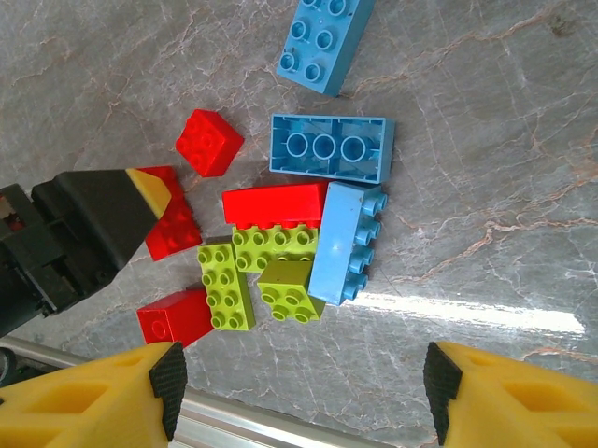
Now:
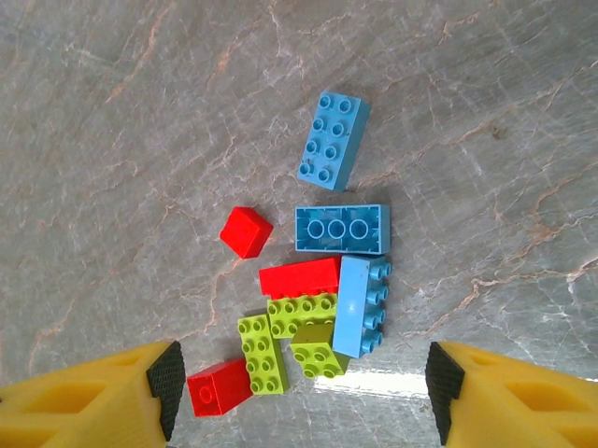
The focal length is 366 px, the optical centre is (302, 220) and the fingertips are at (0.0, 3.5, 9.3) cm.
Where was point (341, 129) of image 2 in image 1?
[342, 5]
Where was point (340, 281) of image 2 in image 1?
[324, 214]
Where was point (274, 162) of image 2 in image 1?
[246, 52]
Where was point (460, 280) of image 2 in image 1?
[471, 222]
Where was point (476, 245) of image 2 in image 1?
[499, 180]
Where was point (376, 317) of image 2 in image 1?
[364, 260]
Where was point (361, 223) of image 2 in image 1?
[356, 141]
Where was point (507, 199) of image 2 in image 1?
[553, 123]
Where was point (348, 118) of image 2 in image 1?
out of view
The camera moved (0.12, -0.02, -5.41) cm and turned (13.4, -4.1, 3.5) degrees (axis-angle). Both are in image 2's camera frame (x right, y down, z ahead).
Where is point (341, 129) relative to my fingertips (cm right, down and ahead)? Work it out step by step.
Match in image 1: (342, 5)
Lens distortion: small
Without the rotation = (342, 5) rotated by (-13.4, 4.1, -3.5) degrees = (354, 104)
Parallax in y = 104 - 129 = -25 px
Pixels from centre = 104 - 220 = -116 px
Depth = (focal length * move down - pixels from centre * move ahead) / parallax = (366 * (-0.02) - (-116) * (-5.41)) / (-25) = (-7.32 - 627.56) / (-25) = -634.88 / (-25) = 25.4 cm
Right of the camera = (x - centre x) * depth / focal length = (341 - 302) * 25.4 / 366 = 2.7 cm
Down from the camera = (y - centre y) * depth / focal length = (129 - 220) * 25.4 / 366 = -6.3 cm
Offset = (right, down, depth) - fingertips = (2.7, -6.3, 25.4) - (0.0, 3.5, 9.3) = (2.7, -9.8, 16.1) cm
Between the fingers? no
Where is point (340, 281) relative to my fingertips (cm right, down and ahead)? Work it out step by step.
Match in image 1: (324, 214)
Lens distortion: small
Without the rotation = (324, 214) rotated by (-13.4, 4.1, -3.5) degrees = (354, 299)
Parallax in y = 299 - 281 = 18 px
Pixels from centre = 299 - 220 = 79 px
Depth = (focal length * move down - pixels from centre * move ahead) / parallax = (366 * (-0.02) - 79 * (-5.41)) / 18 = (-7.32 - (-427.39)) / 18 = 420.07 / 18 = 23.3 cm
Right of the camera = (x - centre x) * depth / focal length = (340 - 302) * 23.3 / 366 = 2.4 cm
Down from the camera = (y - centre y) * depth / focal length = (281 - 220) * 23.3 / 366 = 3.9 cm
Offset = (right, down, depth) - fingertips = (2.4, 3.9, 23.3) - (0.0, 3.5, 9.3) = (2.4, 0.4, 14.0) cm
Between the fingers? no
